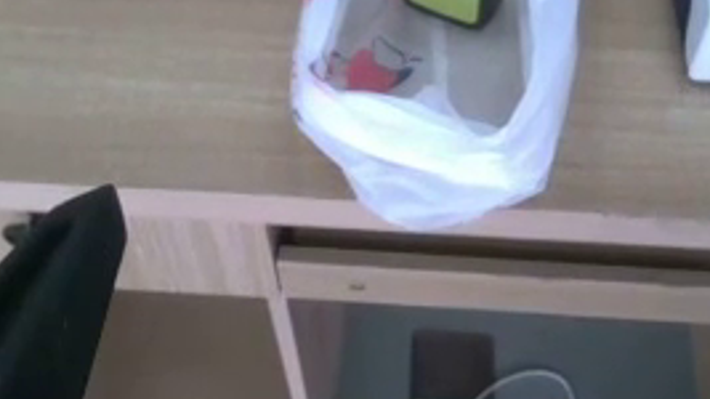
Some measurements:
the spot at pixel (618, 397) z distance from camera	1188 mm.
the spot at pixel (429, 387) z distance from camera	1199 mm.
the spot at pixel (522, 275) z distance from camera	594 mm.
